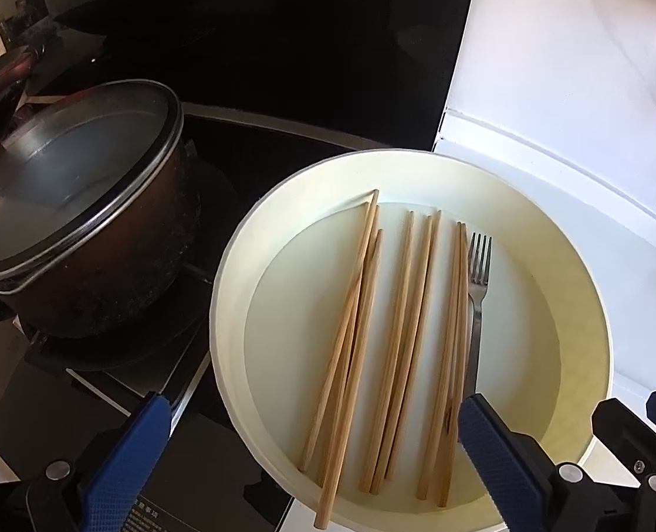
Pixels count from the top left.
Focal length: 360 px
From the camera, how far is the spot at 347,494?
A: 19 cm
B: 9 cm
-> A
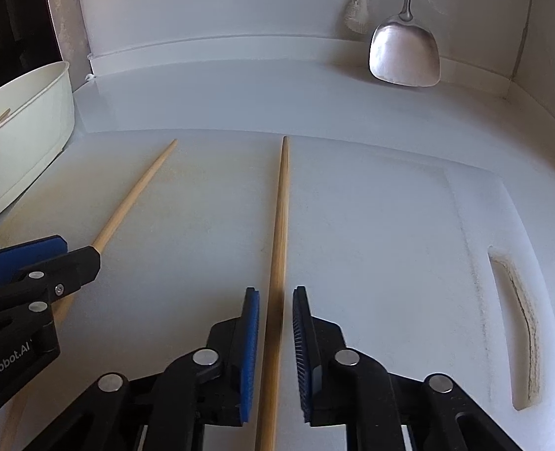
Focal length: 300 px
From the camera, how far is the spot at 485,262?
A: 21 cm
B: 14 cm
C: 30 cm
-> B
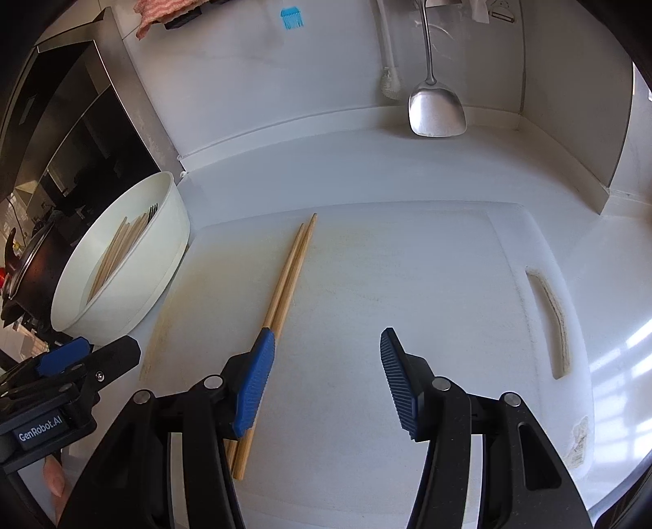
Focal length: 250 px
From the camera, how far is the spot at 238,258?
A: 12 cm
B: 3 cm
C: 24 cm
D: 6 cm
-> C
